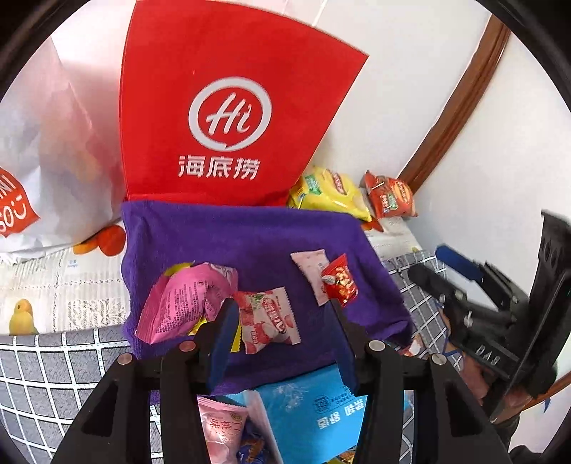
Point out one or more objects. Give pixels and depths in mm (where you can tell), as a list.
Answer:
- white plastic bag (46,160)
- orange chip bag (389,196): 478 mm
- purple towel (249,242): 290 mm
- blue packet (321,417): 138 mm
- pink packet (182,303): 156 mm
- red paper bag (221,117): 185 mm

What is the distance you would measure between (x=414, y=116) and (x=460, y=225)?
12.83 inches

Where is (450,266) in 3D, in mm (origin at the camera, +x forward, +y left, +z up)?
(174, -172, -18)

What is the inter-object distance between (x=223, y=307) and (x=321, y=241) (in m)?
0.26

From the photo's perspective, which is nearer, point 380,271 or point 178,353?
point 178,353

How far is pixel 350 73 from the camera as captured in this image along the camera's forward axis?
0.546ft

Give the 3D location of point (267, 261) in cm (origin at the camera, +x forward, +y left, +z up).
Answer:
(28.4, 1.8, -1.7)

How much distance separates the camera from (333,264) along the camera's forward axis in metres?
0.27

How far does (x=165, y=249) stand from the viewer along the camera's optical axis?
228 millimetres

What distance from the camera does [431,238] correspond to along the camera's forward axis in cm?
56.4

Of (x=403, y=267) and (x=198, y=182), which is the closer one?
(x=198, y=182)

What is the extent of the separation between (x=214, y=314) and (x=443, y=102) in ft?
2.33

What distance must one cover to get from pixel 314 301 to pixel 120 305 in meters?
0.23

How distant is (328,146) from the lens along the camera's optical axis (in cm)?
41.4

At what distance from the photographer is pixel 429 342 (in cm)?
29.8

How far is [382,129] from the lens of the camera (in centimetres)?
41.6

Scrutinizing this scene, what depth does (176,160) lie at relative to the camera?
20.5 centimetres

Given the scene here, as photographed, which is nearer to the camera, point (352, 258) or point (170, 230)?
point (170, 230)
